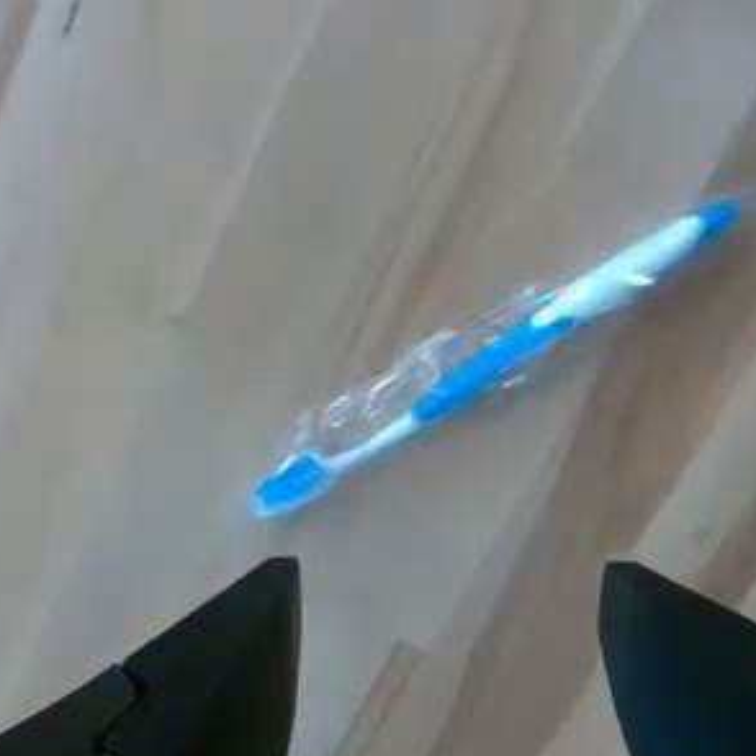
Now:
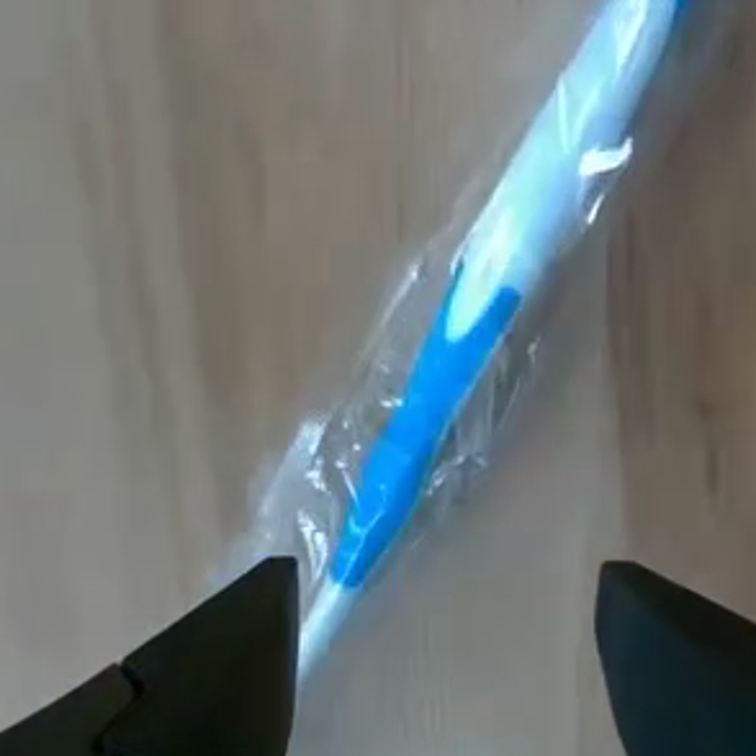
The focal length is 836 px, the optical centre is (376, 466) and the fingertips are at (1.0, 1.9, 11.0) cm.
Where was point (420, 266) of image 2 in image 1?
[535, 288]
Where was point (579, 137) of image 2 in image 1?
[636, 268]
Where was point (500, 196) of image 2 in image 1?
[588, 278]
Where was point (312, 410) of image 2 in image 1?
[449, 326]
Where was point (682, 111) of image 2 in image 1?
[681, 285]
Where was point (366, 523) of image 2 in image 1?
[445, 390]
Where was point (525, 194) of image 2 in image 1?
[599, 282]
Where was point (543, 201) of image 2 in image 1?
[605, 288]
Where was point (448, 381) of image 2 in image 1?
[522, 344]
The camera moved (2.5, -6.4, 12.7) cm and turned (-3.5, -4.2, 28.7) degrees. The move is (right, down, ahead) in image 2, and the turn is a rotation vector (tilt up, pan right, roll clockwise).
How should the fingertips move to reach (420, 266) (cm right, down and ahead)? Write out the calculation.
Same point in image 1: (535, 288)
Lens distortion: small
Corrected for the turn = (535, 288) rotated by (3.5, 4.2, -28.7) degrees = (478, 161)
Shift in y = 161 - 266 = -105 px
Pixels from centre = 161 - 466 = -305 px
Depth = (focal length × move down - pixels from centre × move ahead) / shift = (836 × (-6.4) - (-305) × 12.7) / (-105) = (-5350.4 - (-3873.5)) / (-105) = -1476.9 / (-105) = 14.1 cm
Right of the camera = (x - centre x) × depth / focal length = (420 - 376) × 14.1 / 836 = 0.7 cm
Down from the camera = (y - centre y) × depth / focal length = (266 - 466) × 14.1 / 836 = -3.4 cm
From the fingertips = (right, down, depth) - fingertips = (0.7, -3.4, 14.1) - (1.0, 1.9, 11.0) = (-0.3, -5.3, 3.1) cm
Between the fingers? no
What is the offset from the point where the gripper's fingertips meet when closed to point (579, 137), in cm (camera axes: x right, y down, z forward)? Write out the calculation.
Same point in image 1: (636, 268)
Lens distortion: small
Corrected for the turn = (636, 268) rotated by (3.5, 4.2, -28.7) degrees = (562, 89)
Shift in y = 89 - 137 = -48 px
Pixels from centre = 89 - 466 = -377 px
Depth = (focal length × move down - pixels from centre × move ahead) / shift = (836 × (-6.4) - (-377) × 12.7) / (-48) = (-5350.4 - (-4787.9)) / (-48) = -562.5 / (-48) = 11.7 cm
Right of the camera = (x - centre x) × depth / focal length = (579 - 376) × 11.7 / 836 = 2.8 cm
Down from the camera = (y - centre y) × depth / focal length = (137 - 466) × 11.7 / 836 = -4.6 cm
From the fingertips = (right, down, depth) - fingertips = (2.8, -4.6, 11.7) - (1.0, 1.9, 11.0) = (1.8, -6.5, 0.7) cm
Between the fingers? no
